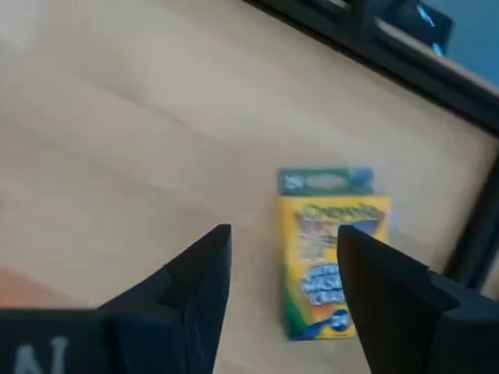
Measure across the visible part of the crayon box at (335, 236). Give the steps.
True size ≈ 11.8 cm
Endpoints: (333, 168), (339, 339)
Apparent size = sqrt((339 - 333)^2 + (339 - 168)^2) = 171 px
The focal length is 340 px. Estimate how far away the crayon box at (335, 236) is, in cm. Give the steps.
Depth = focal length * true size / apparent size = 340 * 11.8 / 171 = 23.5 cm
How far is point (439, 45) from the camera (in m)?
0.25
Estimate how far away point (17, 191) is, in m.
0.23
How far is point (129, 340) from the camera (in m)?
0.04
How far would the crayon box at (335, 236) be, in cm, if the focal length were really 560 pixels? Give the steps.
Depth = focal length * true size / apparent size = 560 * 11.8 / 171 = 38.6 cm
